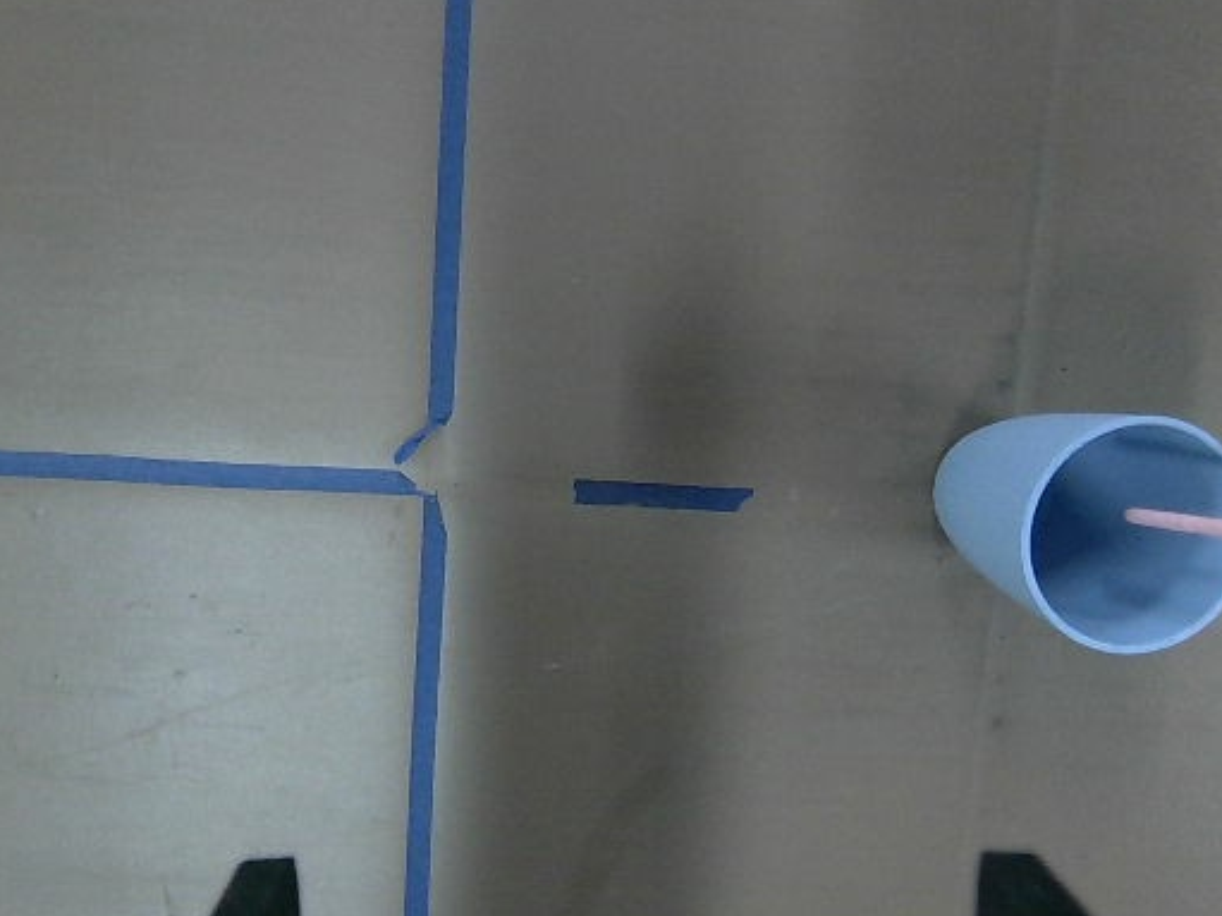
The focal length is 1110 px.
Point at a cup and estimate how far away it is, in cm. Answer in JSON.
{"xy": [1034, 489], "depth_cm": 35.8}
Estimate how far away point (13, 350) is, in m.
0.434
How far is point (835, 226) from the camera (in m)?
0.445
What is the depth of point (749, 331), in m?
0.449
